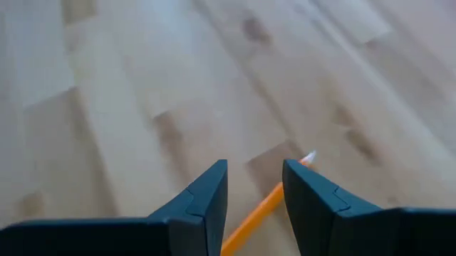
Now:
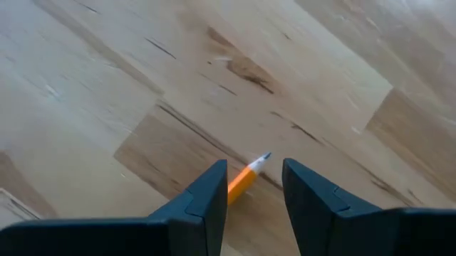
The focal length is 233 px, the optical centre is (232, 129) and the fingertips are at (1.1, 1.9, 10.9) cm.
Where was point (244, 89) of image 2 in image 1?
[355, 155]
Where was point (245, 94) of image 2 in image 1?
[355, 159]
